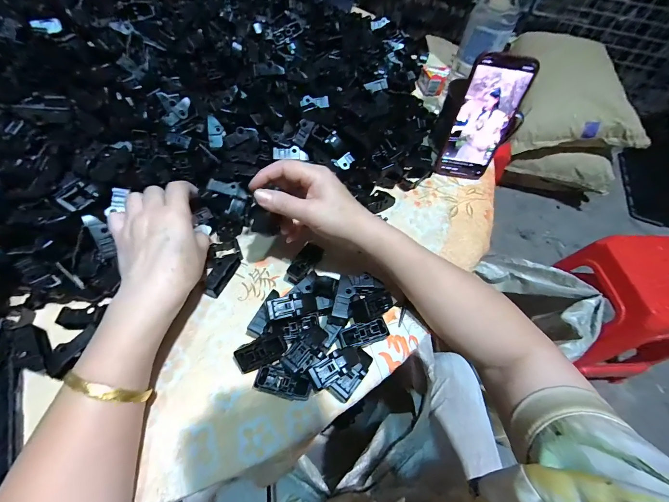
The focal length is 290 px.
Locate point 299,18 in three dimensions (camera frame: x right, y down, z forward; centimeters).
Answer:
(-6.6, -44.2, 55.9)

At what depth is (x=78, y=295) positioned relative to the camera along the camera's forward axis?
29.8 cm

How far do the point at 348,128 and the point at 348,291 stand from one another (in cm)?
23.3

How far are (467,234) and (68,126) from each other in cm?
48.1

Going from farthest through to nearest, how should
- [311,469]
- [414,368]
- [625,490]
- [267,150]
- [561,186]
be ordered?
[561,186] > [414,368] > [311,469] > [267,150] > [625,490]

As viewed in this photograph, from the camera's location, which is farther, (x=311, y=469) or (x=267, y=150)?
(x=311, y=469)

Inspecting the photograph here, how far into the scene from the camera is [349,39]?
57.5cm

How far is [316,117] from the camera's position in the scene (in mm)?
401

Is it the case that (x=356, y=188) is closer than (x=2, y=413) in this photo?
No

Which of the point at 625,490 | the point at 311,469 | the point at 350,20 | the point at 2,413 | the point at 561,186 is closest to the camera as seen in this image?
the point at 625,490

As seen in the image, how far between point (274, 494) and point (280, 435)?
0.29 m

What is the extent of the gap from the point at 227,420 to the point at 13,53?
1.464 ft

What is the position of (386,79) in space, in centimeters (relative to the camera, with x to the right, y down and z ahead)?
(8.1, -26.6, 45.5)

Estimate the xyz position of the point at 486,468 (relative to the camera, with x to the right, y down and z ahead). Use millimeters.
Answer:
(238, 341, 458)

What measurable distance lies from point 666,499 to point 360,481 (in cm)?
40.5

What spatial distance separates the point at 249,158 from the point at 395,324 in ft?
0.90

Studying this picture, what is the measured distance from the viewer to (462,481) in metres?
0.45

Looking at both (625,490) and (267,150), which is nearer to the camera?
(625,490)

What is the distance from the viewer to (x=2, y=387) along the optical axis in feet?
0.83

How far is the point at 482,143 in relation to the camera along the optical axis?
424 mm

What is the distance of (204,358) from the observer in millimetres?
284

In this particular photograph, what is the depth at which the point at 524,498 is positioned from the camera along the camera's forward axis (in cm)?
20.1

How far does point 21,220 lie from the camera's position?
286mm
